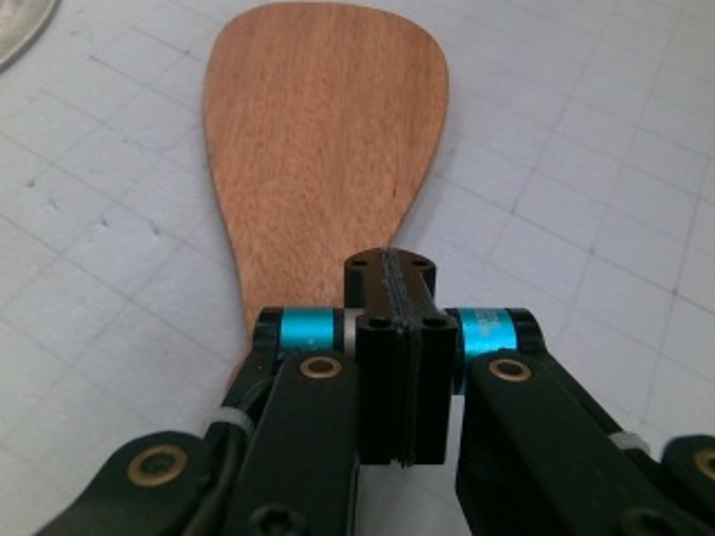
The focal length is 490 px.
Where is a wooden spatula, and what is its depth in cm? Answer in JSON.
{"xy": [325, 99], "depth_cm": 14.4}
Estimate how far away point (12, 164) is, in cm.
13.7
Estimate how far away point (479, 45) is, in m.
0.177
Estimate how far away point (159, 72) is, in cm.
15.9
